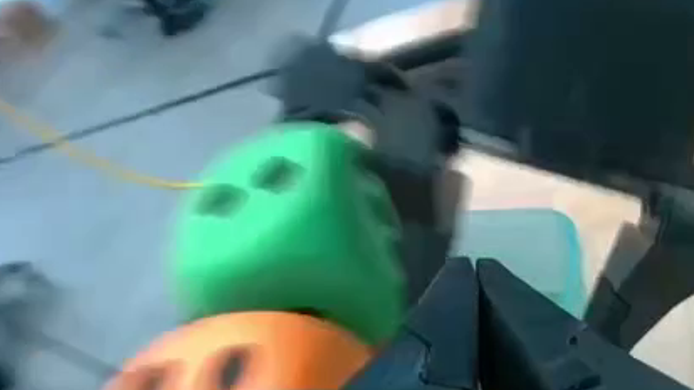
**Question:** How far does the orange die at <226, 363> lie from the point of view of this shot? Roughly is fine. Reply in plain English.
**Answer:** The distance from the camera to the orange die at <226, 363> is 0.17 metres.

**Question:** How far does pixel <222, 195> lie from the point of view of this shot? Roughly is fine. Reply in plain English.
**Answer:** The distance from the camera to pixel <222, 195> is 0.22 metres.

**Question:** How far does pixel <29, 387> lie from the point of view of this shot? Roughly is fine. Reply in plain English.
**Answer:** The distance from the camera to pixel <29, 387> is 2.05 metres.

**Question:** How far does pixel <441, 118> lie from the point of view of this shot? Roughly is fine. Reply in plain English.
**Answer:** The distance from the camera to pixel <441, 118> is 0.16 metres.

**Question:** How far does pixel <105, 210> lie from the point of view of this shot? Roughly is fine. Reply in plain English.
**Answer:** The distance from the camera to pixel <105, 210> is 2.67 metres.

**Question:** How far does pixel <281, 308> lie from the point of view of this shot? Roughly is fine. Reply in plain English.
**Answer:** The distance from the camera to pixel <281, 308> is 0.19 metres.

